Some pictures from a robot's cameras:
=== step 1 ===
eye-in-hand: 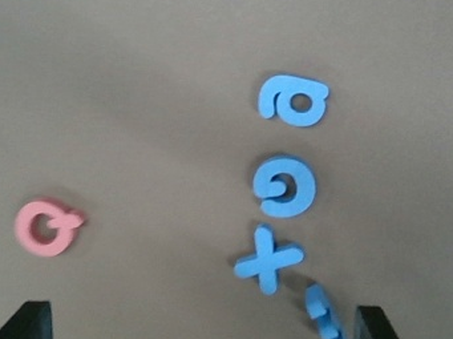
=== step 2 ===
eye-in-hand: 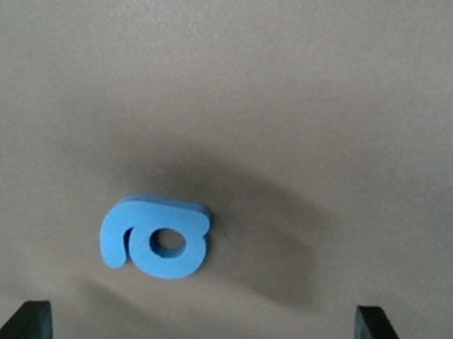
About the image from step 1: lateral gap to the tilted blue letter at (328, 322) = Right by 5.8 cm
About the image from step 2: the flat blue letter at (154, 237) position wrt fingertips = Left by 1.6 cm, up by 2.9 cm and forward by 0.4 cm
